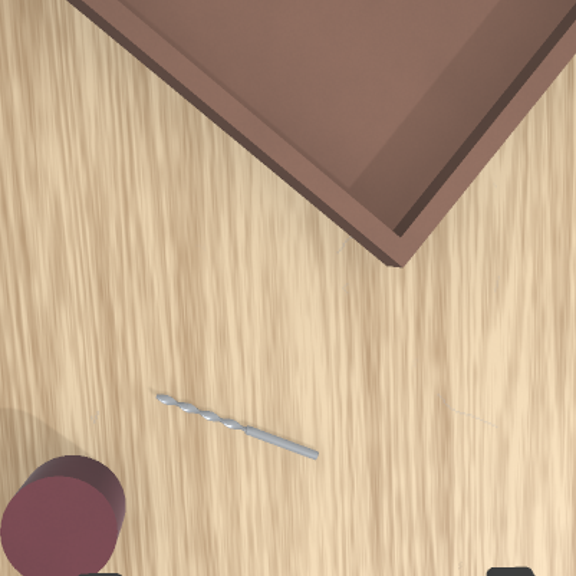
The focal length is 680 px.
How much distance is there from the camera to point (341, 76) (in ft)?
0.745

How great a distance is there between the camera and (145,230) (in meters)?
0.226

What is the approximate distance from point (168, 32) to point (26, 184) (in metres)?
0.067

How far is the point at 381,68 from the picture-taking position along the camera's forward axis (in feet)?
0.749

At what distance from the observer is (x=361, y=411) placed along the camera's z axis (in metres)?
0.238

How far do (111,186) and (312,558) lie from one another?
146 millimetres

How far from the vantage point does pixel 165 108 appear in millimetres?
224

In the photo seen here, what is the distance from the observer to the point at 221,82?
0.731ft

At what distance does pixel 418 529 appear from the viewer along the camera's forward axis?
0.796 ft

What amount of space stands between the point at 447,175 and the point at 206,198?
78 mm

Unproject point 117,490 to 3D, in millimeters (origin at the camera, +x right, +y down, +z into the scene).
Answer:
(-57, 67, 222)

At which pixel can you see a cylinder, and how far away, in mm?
(63,520), 207 mm

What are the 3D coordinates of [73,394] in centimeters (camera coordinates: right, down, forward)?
(-7.2, 3.6, 22.6)

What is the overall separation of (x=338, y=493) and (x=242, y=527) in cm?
3.6

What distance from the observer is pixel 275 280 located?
0.760ft
